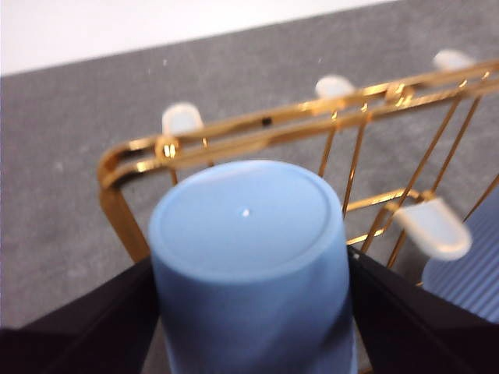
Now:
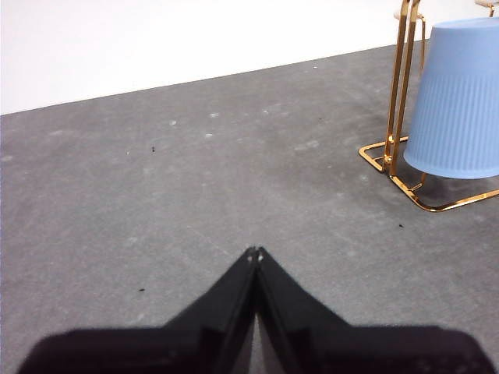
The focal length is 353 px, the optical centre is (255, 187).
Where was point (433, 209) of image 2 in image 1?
out of view
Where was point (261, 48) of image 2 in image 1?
[98, 42]
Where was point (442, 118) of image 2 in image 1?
out of view
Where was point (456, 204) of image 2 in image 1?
out of view
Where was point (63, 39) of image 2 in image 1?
out of view
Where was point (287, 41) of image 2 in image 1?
[135, 32]
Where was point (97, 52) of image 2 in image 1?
out of view
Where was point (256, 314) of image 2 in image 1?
on the gripper
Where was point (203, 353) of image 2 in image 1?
on the gripper
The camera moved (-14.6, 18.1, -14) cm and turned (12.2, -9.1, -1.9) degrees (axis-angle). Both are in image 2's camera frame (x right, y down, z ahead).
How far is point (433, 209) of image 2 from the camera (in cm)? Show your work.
Same point in image 1: out of view, so can't triangulate
Depth ≈ 31.9 cm
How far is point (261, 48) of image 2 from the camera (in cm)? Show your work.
Same point in image 1: (98, 42)
Lens distortion: small
With the camera's turn undone = (98, 42) rotated by (-12.2, 9.1, 1.9) degrees = (172, 126)
Shift in x = 172 - 261 = -89 px
Pixels from centre = 172 - 255 = -83 px
Depth = (focal length · move right - pixels from centre · move ahead) / shift = (353 · (-14.6) - (-83) · (-14)) / (-89) = (-5153.8 - 1162) / (-89) = -6315.8 / (-89) = 71.0 cm
